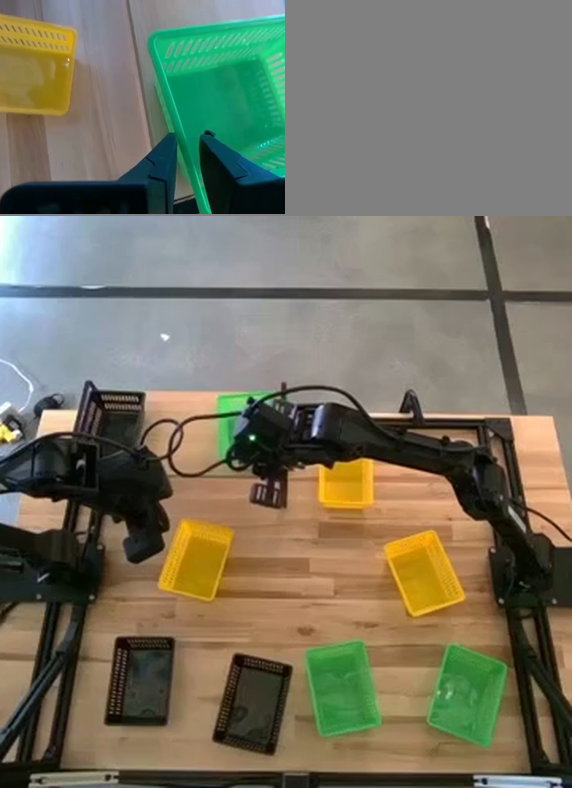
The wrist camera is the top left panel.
measured fingertip distance to the bright green basket near 256,96 (millimeters):
278
the light shelf board near 144,119 forward offset from fingertips along the tool axis (millimeters):
188
claw tip to the yellow basket near 22,66 distance (millimeters):
285
L/R offset from the fingertips to the light shelf board near 144,119 (millimeters; positive means right):
-54
